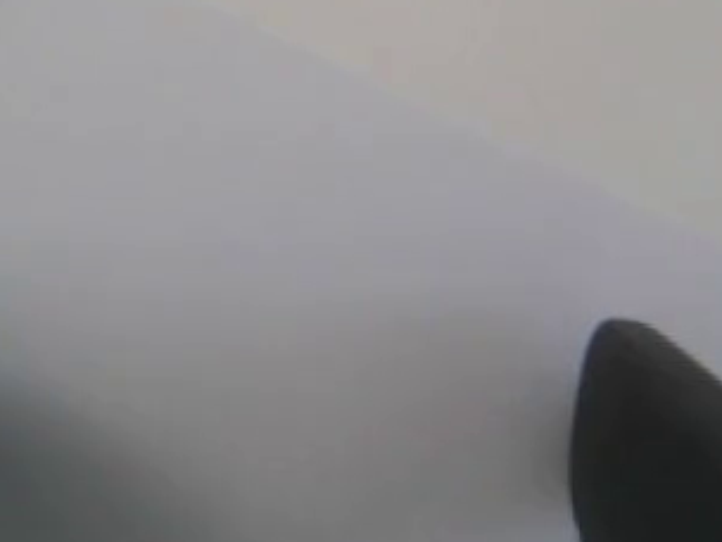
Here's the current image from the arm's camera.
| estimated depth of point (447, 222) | 5.5 inches |
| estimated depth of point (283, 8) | 5.5 inches |
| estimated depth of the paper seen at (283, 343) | 5.4 inches |
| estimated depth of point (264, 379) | 5.4 inches |
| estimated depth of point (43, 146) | 5.3 inches |
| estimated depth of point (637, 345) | 4.5 inches |
